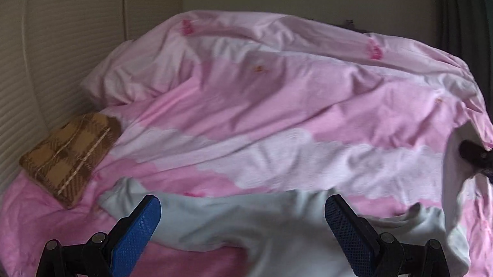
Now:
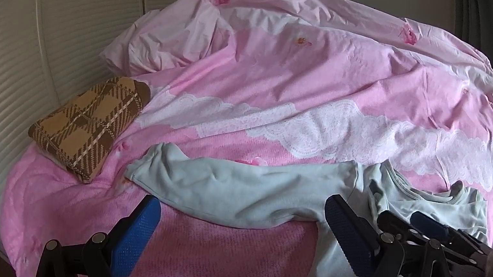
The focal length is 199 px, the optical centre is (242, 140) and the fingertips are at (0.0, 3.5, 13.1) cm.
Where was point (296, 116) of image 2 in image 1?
[245, 148]
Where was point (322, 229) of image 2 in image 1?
[248, 255]
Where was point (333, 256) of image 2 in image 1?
out of view
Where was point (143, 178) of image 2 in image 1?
[111, 207]
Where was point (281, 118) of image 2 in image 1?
[232, 150]
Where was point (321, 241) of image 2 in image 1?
[247, 265]
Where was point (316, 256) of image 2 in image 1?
out of view
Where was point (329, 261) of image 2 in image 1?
out of view
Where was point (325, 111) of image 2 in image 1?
[273, 142]
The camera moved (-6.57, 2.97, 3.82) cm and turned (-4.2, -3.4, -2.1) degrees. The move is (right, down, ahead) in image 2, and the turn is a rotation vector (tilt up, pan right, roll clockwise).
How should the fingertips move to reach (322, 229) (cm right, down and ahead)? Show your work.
In image 1: (248, 255)
Lens distortion: too large to triangulate
Estimated depth ≈ 17.3 cm
Right of the camera ≈ 8.0 cm
Down from the camera ≈ 9.0 cm
Offset = (right, down, depth) - fingertips = (8.0, 9.0, 17.3) - (0.0, 3.5, 13.1) = (8.0, 5.5, 4.2) cm
Is that point where the fingertips would close? no
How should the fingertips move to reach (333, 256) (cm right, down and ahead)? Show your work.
In image 1: out of view, so can't triangulate
Estimated depth ≈ 14.9 cm
Right of the camera ≈ 8.5 cm
Down from the camera ≈ 10.9 cm
Offset = (right, down, depth) - fingertips = (8.5, 10.9, 14.9) - (0.0, 3.5, 13.1) = (8.5, 7.4, 1.8) cm
Is that point where the fingertips would close? no
